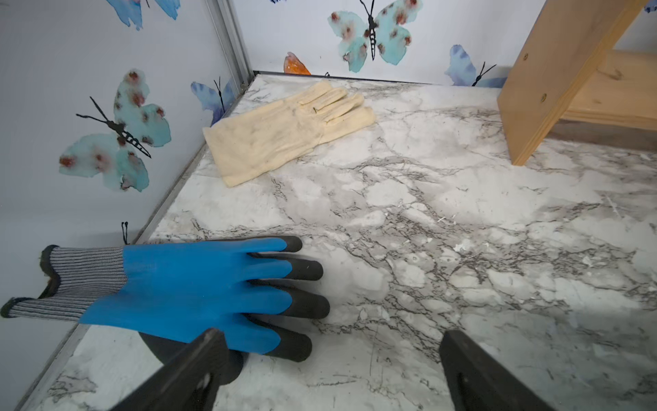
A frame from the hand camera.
How far does the TCP still need to travel forward to reach the level of the cream glove at [284, 131]?

0.295 metres.

Relative to my gripper, is the cream glove at [284, 131] on the left or the right?

Left.

Compute the depth of the blue glove at [184, 284] in camera coordinates.

0.203 metres.

I need to line up with the blue glove at [184, 284]. How far sideways?

Left by 0.129 metres.

Looking at the wrist camera feed, what's the up/down separation between the cream glove at [284, 131] and the gripper's pointing line?

Up by 0.030 metres.

